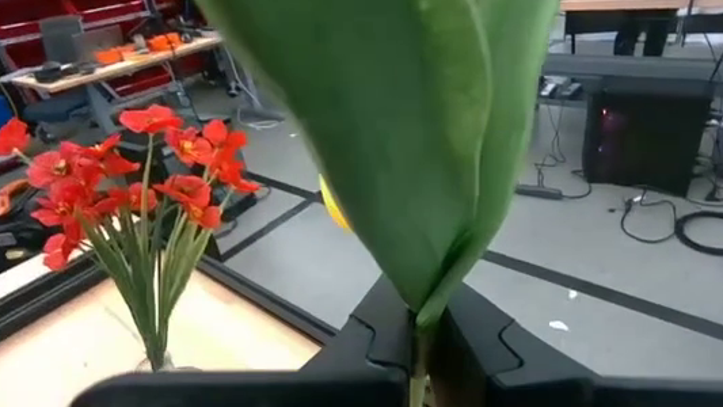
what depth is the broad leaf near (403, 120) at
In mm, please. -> 66 millimetres.
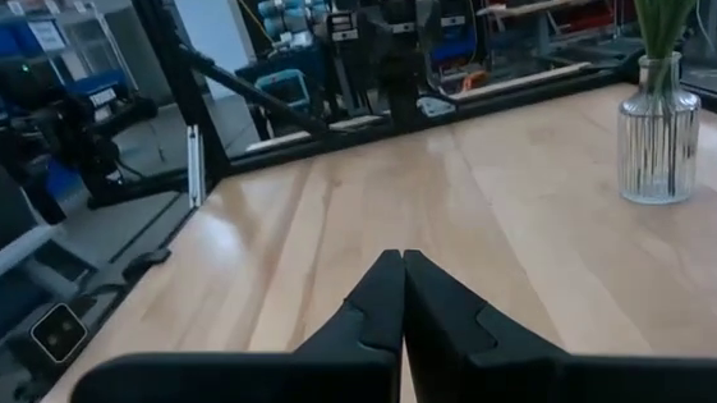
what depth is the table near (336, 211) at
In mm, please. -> 528 millimetres.
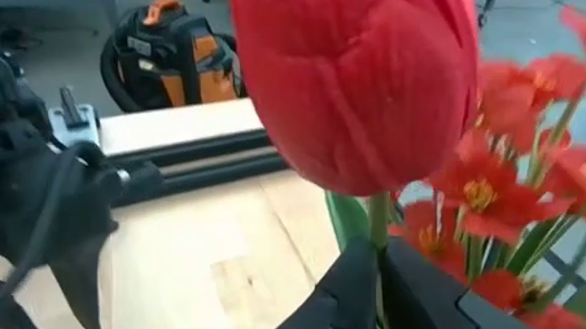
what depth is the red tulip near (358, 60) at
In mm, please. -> 72 millimetres.
